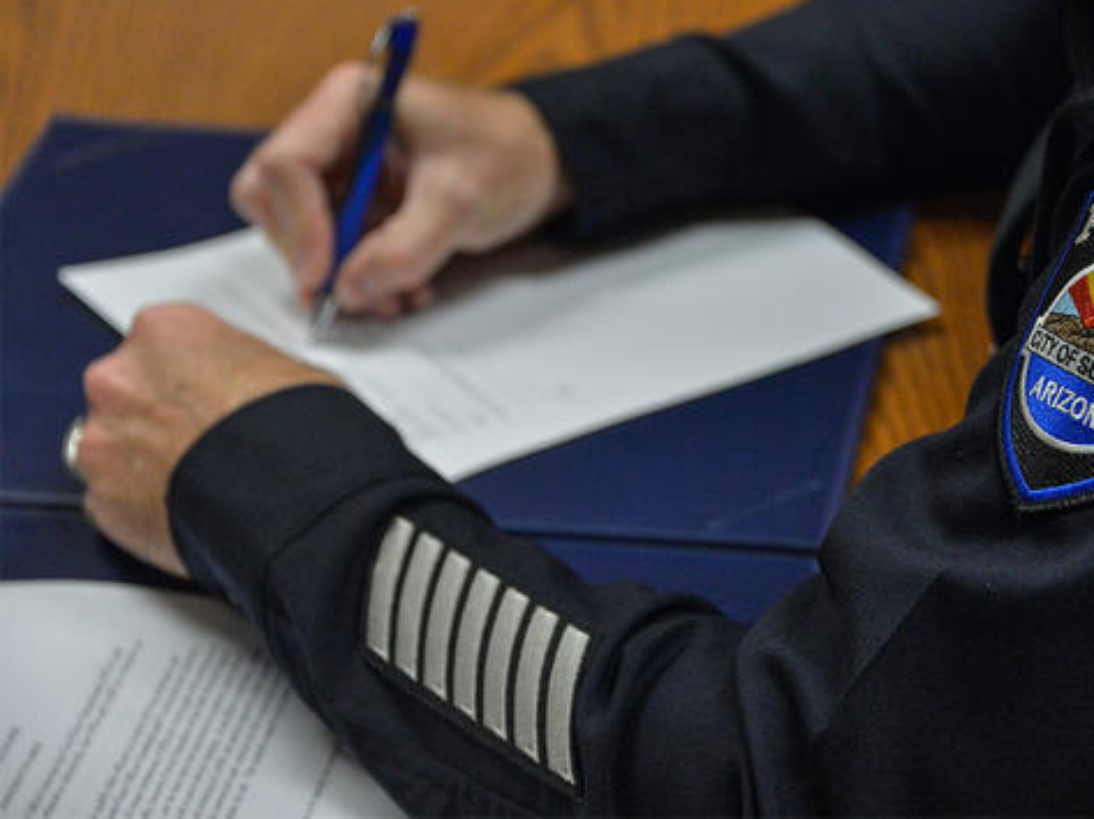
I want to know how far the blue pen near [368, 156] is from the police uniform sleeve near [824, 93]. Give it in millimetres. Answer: Approx. 192 mm.
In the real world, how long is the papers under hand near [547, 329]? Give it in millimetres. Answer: Approx. 333 mm.
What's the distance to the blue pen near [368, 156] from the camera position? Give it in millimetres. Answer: Approx. 1158 mm.
